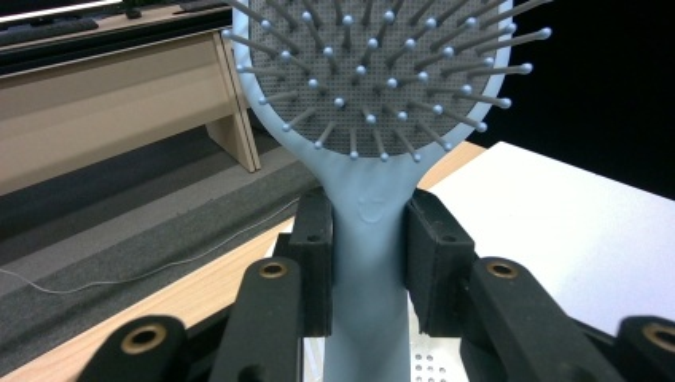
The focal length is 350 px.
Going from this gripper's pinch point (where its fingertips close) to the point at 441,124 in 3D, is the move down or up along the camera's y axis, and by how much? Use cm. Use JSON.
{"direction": "up", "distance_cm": 2.4}

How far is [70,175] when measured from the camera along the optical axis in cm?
186.4

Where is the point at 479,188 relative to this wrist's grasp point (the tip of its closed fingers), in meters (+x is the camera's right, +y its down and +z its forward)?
(0.164, -0.011, 0.310)

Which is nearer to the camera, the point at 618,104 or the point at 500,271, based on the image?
the point at 500,271

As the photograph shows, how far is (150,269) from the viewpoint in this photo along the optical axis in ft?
4.21

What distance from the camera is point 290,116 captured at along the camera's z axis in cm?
8.6

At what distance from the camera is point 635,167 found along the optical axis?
2.435 ft

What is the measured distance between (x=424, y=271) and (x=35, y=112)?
4.896 ft

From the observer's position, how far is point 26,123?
1.13 m

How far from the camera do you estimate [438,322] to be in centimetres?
8.1

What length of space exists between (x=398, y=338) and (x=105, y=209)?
185.3 cm

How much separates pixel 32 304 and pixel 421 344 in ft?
4.82

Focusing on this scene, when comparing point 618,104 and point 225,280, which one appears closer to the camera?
point 225,280

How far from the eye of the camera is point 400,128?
85mm

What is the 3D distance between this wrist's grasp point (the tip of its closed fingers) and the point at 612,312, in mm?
287

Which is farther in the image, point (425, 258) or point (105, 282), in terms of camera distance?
point (105, 282)

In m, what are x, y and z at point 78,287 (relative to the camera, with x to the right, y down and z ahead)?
(-0.932, 0.343, 1.233)

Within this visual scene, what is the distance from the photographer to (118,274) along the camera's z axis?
1.27m

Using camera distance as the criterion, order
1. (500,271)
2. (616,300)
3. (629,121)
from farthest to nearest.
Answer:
(629,121) > (616,300) > (500,271)

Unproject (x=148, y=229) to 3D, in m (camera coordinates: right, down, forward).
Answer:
(-0.802, 0.162, 1.459)

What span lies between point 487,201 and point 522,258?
0.09m

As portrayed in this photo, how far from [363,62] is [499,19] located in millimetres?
31

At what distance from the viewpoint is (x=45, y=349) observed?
1054mm

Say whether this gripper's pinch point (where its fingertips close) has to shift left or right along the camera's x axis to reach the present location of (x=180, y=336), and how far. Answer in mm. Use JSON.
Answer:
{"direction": "left", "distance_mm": 36}

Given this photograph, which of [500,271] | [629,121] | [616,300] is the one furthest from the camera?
[629,121]

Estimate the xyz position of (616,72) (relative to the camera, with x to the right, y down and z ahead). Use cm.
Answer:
(56.9, -24.4, 70.0)

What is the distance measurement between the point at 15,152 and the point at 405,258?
1525 mm
